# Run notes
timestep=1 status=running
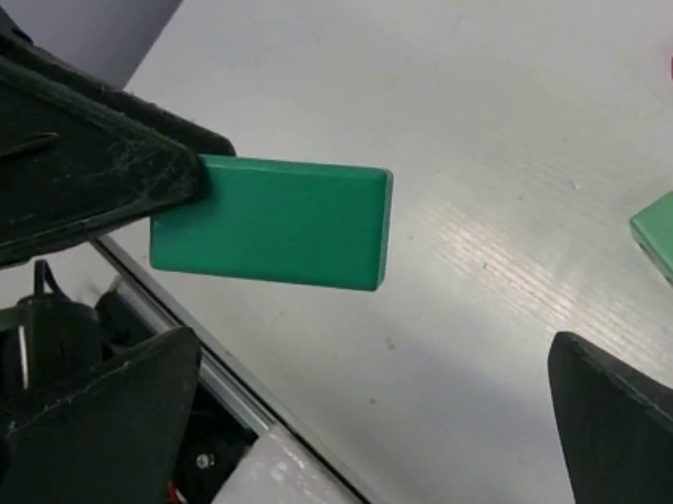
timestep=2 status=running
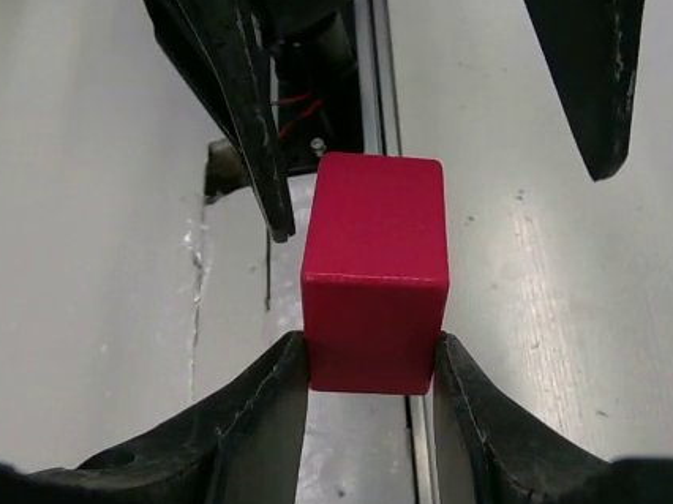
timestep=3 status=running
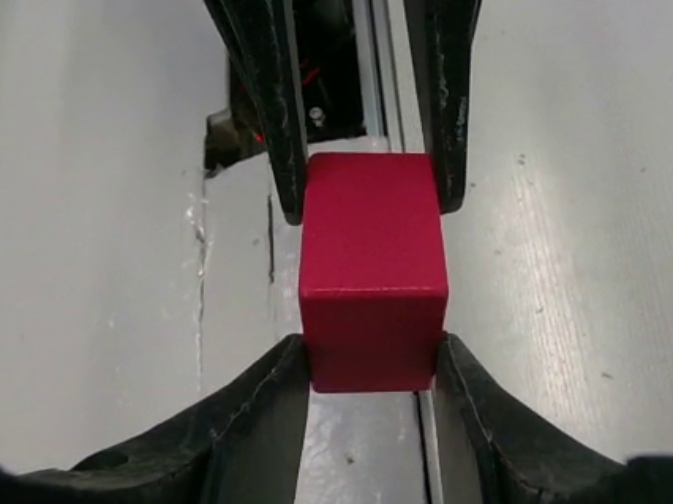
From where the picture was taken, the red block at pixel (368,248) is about 13.4cm away.
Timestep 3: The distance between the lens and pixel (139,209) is 51.5cm.
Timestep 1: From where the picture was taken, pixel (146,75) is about 62.0cm away.
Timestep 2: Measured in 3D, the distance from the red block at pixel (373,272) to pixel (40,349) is 43.6cm.
